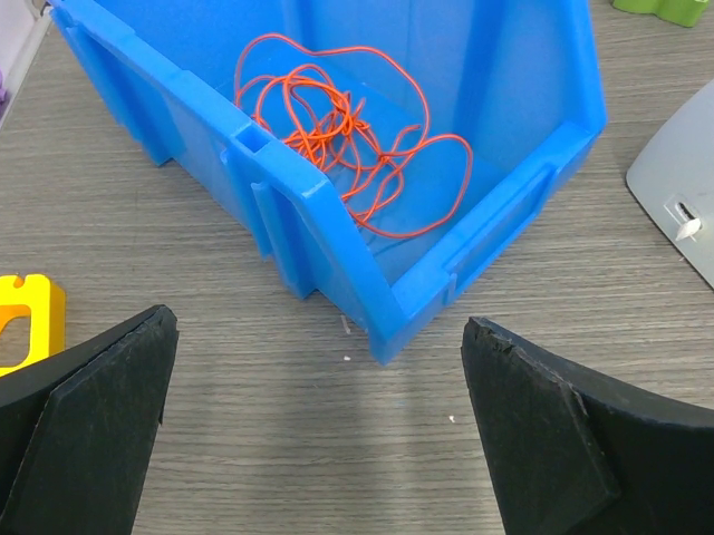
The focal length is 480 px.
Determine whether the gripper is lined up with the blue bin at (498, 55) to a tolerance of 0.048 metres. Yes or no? No
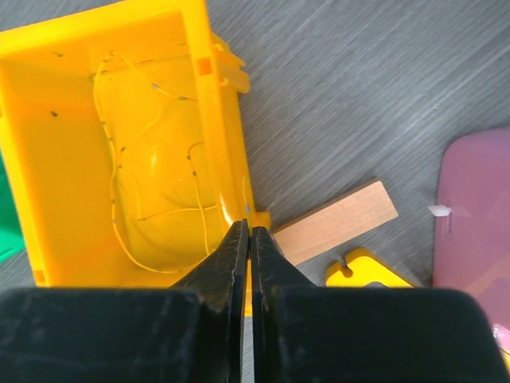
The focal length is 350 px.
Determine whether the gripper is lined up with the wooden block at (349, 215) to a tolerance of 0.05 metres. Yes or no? No
